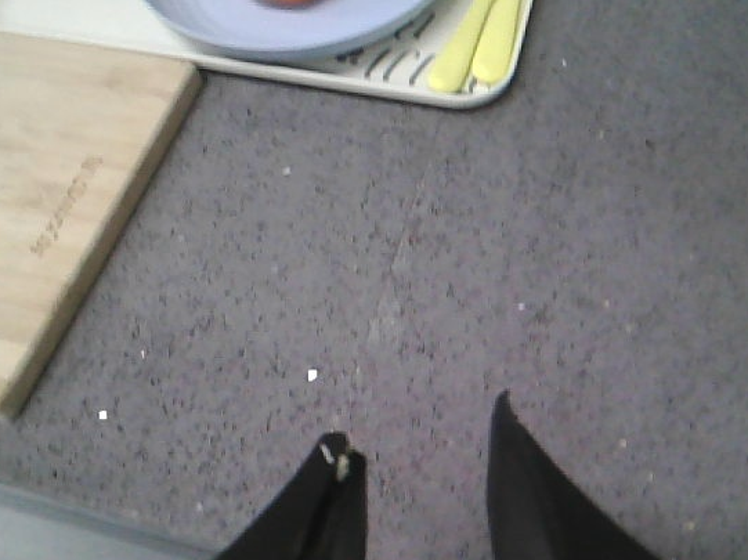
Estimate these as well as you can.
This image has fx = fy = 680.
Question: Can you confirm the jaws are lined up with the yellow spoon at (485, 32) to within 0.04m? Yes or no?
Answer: No

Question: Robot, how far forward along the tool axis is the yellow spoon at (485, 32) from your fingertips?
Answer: 36.5cm

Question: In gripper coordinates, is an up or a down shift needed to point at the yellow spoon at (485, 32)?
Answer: Up

